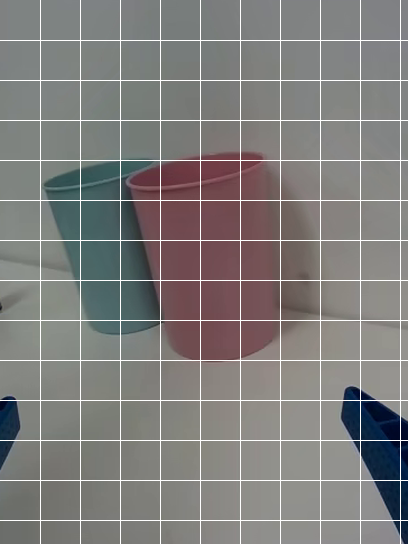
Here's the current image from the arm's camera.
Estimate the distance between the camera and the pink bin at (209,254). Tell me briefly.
About 474 millimeters from the camera.
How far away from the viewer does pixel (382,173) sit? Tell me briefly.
Somewhere near 487 millimeters.
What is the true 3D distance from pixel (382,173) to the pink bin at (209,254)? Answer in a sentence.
It comes to 208 millimeters.
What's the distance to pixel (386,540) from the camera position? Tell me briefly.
Looks like 310 millimeters.
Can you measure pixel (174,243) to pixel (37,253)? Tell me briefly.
approx 564 millimeters
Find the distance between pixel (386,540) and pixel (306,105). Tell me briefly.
420 millimeters or so.
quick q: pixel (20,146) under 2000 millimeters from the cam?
Yes.
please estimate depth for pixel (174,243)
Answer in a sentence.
It's about 475 millimeters away.
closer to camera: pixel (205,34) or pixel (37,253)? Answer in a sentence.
Pixel (205,34) is the nearer one.
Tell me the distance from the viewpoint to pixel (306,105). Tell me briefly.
Maybe 501 millimeters.
